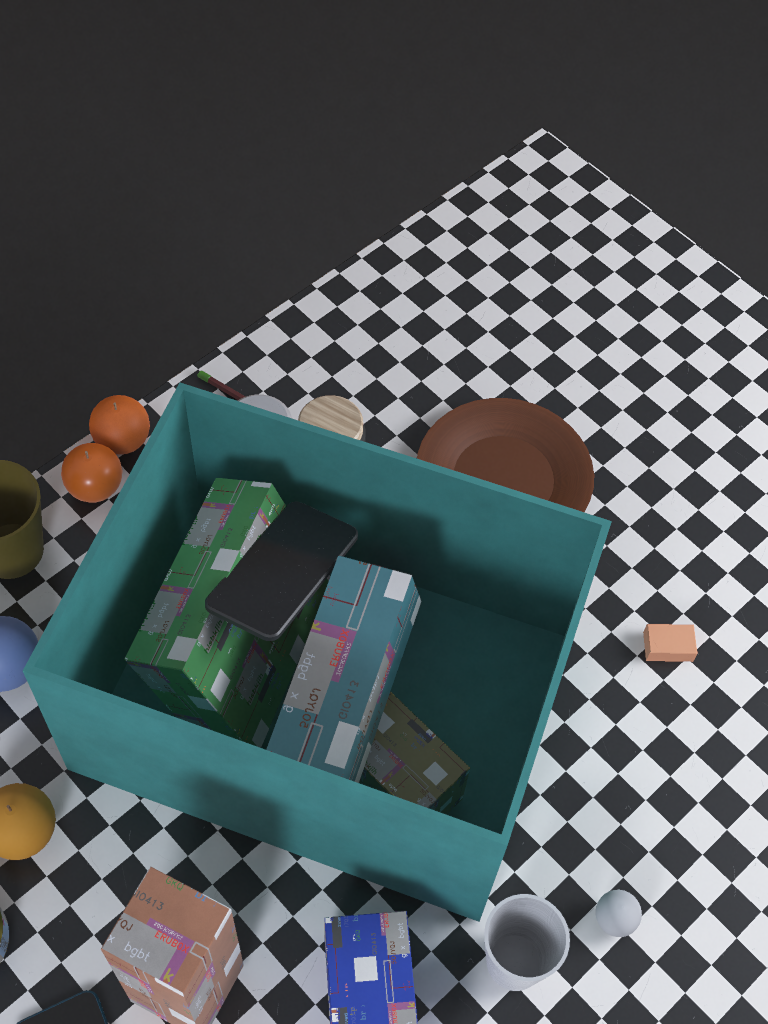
Which is nearer in depth, the box near 174,951 or the cup near 525,941?
Answer:
The closer one is the box.
Checking: how far is the phone near 281,571 from the box near 174,951?
Answer:
~0.33 metres
how far the surface at 242,832 from the cup near 525,941
Answer:
Just about 0.27 metres.
